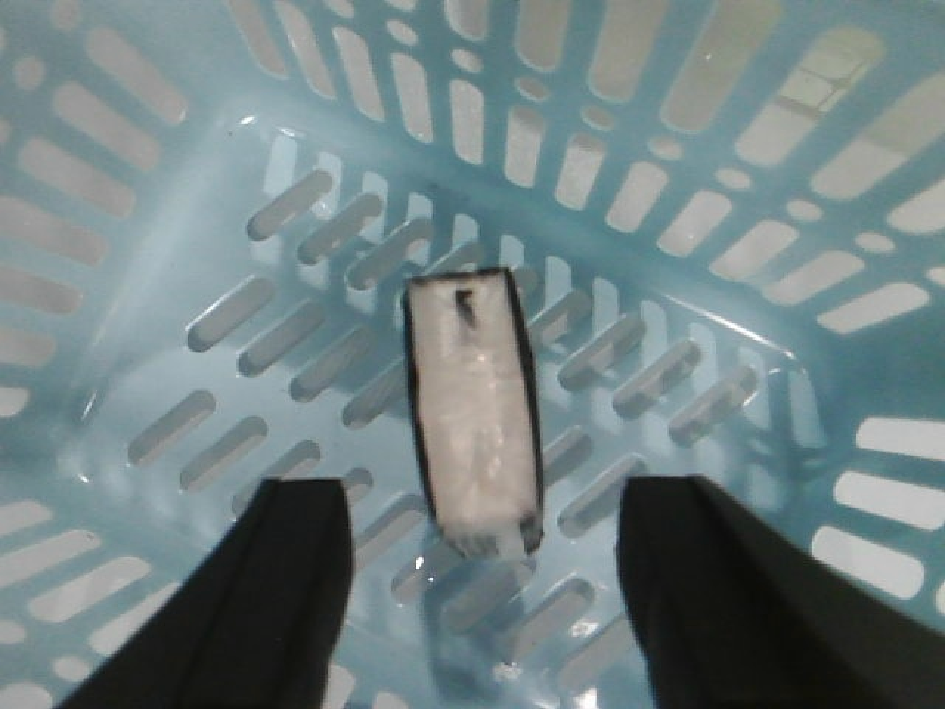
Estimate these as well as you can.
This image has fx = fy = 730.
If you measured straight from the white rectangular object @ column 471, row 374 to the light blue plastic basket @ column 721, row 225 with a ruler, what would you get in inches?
~4.1 in

